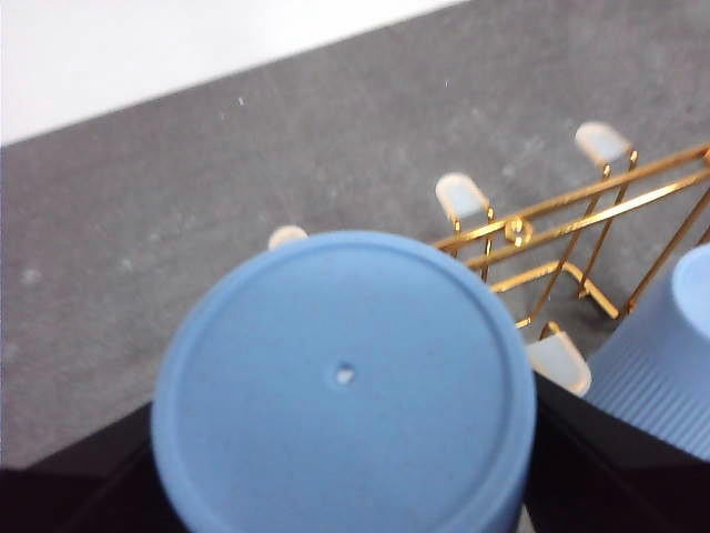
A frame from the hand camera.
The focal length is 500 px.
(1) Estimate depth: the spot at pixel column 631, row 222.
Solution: Approximately 41.2 centimeters
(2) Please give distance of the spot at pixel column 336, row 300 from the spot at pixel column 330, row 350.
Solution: Approximately 1.0 centimeters
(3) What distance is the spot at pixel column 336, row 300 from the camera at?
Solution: Approximately 8.9 centimeters
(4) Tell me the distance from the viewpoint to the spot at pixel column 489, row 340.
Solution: Approximately 8.4 centimeters
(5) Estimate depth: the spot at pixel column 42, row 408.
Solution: Approximately 35.9 centimeters
